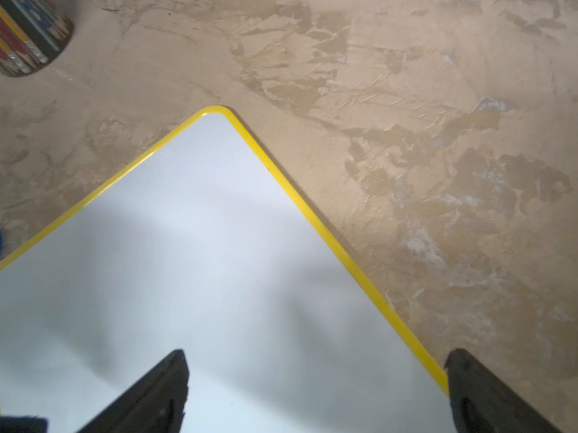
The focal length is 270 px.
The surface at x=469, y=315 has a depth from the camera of 12.8 cm.
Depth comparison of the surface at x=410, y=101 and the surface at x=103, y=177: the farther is the surface at x=103, y=177.
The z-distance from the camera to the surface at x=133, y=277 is 18.7 cm.
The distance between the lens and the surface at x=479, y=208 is 14.4 cm.
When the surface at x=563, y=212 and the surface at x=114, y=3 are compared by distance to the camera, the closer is the surface at x=563, y=212.
